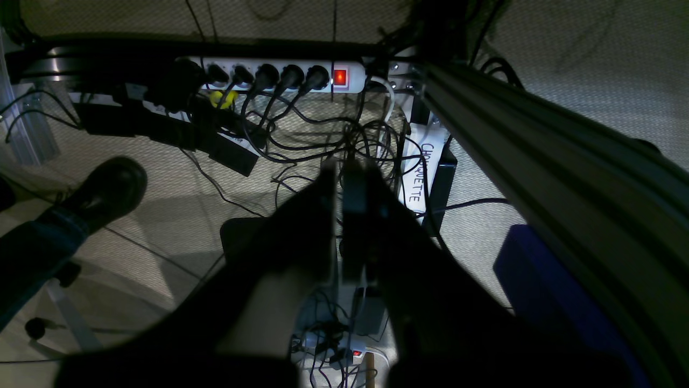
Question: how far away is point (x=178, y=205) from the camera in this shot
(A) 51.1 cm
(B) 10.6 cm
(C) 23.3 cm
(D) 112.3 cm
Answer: (A)

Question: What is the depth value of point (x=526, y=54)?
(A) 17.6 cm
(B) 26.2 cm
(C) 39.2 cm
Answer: (C)

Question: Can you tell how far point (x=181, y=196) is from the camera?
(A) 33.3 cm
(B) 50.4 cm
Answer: (B)

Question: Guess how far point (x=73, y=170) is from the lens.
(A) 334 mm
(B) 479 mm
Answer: (B)

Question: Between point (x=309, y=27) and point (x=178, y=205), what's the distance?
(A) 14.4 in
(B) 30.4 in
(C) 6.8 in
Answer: (A)

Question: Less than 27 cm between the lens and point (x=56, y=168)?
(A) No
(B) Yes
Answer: (A)

